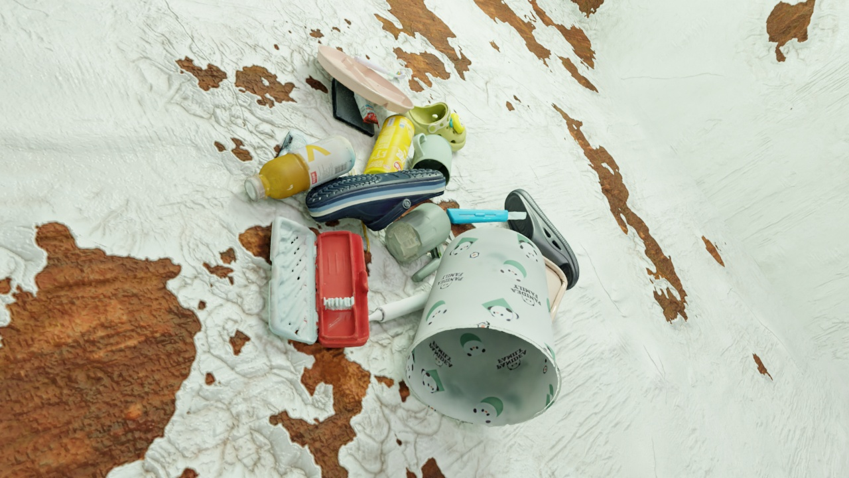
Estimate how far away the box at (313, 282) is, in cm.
91.0
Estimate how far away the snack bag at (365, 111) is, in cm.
124.5
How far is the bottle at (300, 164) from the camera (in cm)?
98.4
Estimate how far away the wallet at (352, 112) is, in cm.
125.5
